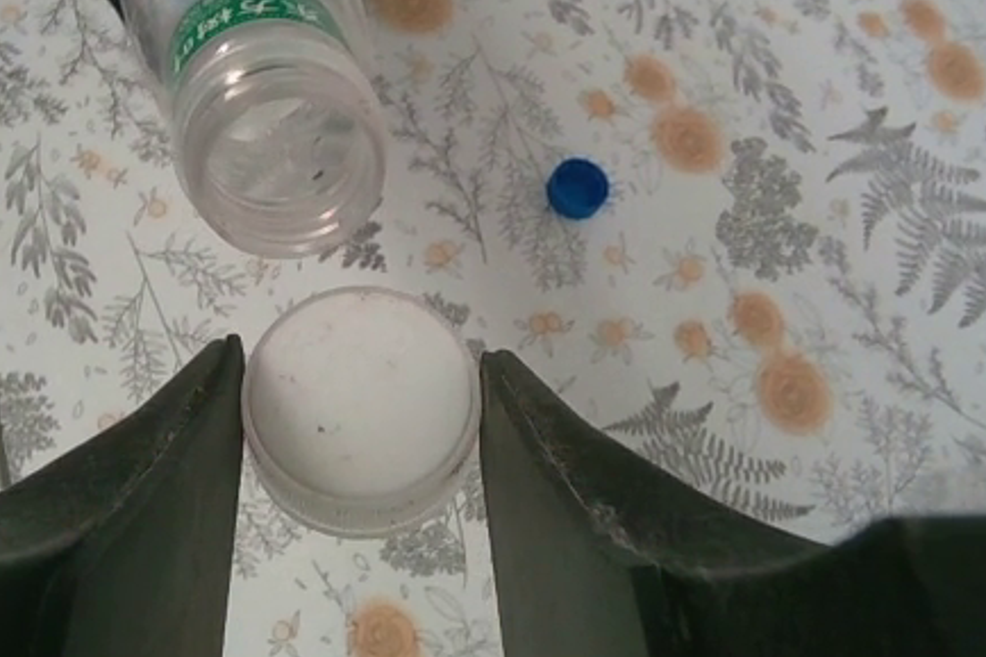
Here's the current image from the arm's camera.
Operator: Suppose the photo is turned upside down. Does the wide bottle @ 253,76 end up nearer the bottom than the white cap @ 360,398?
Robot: yes
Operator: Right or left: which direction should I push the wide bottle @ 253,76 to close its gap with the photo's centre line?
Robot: right
